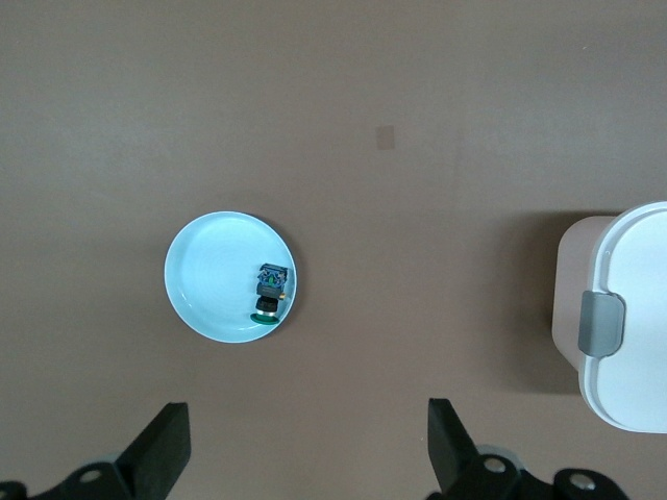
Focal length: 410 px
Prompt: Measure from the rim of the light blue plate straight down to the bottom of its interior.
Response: ~0.6 inches

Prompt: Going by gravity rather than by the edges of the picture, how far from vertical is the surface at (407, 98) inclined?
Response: ~90 degrees

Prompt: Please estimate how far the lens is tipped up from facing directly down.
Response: ~9 degrees

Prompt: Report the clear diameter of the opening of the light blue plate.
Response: ~6.8 inches

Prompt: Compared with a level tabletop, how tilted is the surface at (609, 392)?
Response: ~2 degrees

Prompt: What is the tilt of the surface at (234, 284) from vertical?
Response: ~90 degrees

